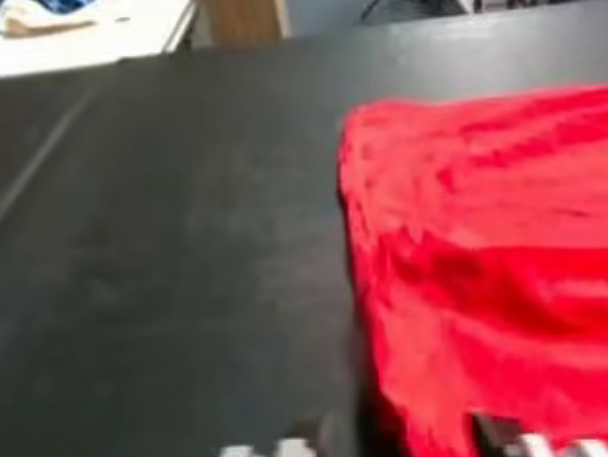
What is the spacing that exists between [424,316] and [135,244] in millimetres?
203

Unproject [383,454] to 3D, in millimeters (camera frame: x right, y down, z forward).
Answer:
(34, 95, 261)

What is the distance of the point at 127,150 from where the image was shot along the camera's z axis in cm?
52.8

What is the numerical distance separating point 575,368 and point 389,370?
0.254 feet

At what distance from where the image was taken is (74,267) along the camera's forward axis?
0.397 m

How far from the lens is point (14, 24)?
85.0 centimetres

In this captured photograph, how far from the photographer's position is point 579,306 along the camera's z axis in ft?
0.883

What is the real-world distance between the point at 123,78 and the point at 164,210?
28.6 cm

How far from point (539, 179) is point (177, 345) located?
22.9cm

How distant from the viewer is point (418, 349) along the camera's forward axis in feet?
0.887

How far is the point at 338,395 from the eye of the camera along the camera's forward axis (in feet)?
0.913

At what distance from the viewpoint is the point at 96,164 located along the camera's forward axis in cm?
51.5

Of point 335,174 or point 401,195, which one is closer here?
point 401,195

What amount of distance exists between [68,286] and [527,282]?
0.841 ft

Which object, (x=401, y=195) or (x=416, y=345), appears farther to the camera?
(x=401, y=195)

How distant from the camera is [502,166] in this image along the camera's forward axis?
1.305 ft

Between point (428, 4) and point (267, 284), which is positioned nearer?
point (267, 284)

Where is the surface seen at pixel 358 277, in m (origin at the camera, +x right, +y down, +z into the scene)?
(0.028, 0.025, 0.321)

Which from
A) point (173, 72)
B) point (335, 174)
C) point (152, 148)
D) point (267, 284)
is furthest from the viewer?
point (173, 72)

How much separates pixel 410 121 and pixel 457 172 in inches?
3.24

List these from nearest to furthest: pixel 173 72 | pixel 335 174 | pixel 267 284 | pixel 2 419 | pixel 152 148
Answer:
1. pixel 2 419
2. pixel 267 284
3. pixel 335 174
4. pixel 152 148
5. pixel 173 72

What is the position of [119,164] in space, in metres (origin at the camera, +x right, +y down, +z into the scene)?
(-0.138, -0.047, 0.509)

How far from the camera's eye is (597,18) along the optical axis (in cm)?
61.7
